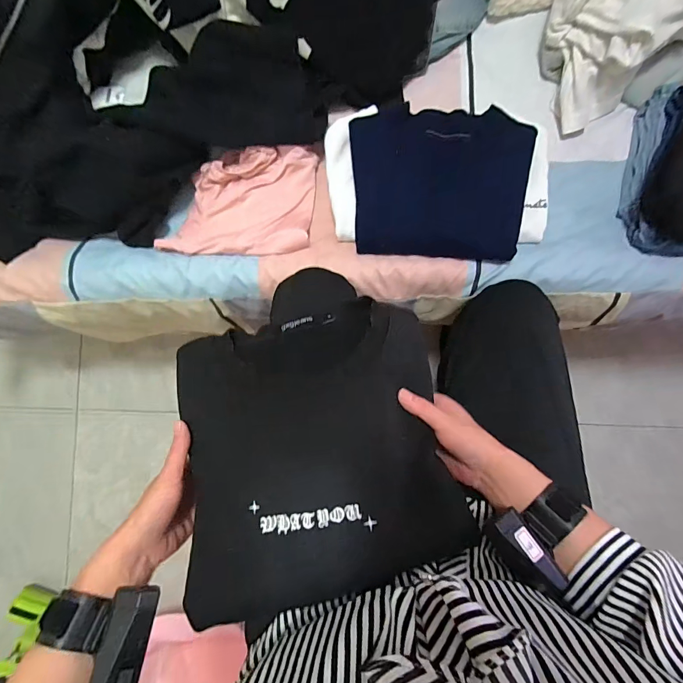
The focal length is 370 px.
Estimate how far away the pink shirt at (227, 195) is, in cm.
56.7
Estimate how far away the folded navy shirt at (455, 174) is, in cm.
52.9
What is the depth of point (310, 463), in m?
0.327
